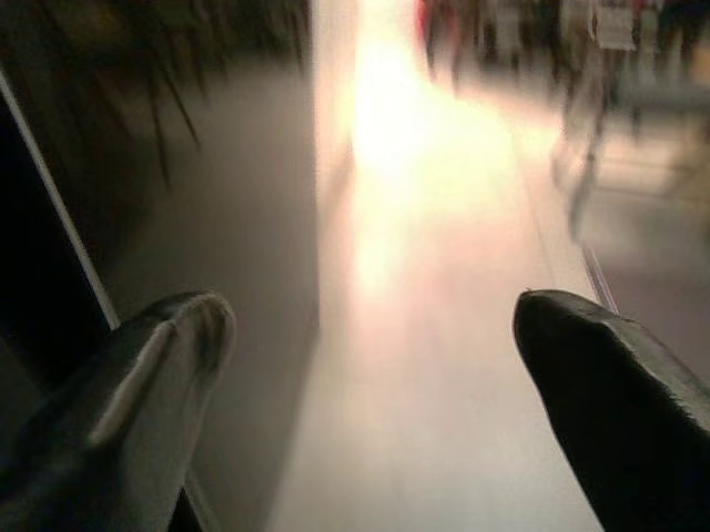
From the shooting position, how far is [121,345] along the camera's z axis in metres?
0.070

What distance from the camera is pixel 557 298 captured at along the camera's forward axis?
0.091 m

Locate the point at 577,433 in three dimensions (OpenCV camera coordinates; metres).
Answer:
(0.039, 0.030, 0.078)

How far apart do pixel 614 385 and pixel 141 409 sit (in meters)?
0.071

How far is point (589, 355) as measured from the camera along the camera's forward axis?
0.250 feet

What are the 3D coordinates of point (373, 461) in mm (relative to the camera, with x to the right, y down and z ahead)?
(33, 369, 824)

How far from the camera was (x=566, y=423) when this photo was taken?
8.1 centimetres

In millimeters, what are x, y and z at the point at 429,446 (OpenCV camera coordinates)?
(139, 346, 838)

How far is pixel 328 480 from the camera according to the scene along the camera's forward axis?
0.808m

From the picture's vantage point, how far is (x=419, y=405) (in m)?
0.887

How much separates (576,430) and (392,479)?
0.815 metres

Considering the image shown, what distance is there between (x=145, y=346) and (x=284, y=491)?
32.87 inches

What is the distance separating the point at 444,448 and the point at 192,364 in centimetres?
84.6

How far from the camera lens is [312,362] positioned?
948 mm

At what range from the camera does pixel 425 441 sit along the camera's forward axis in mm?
844

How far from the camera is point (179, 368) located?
0.076 meters
